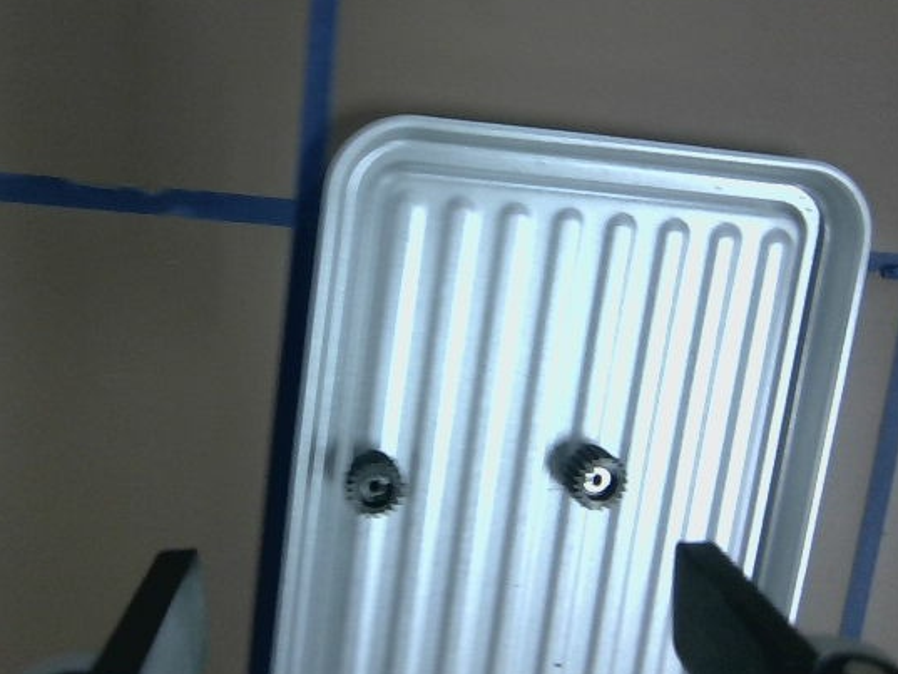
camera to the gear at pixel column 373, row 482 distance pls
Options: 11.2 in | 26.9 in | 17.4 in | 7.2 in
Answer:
11.2 in
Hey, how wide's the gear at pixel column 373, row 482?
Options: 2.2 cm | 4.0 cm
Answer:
2.2 cm
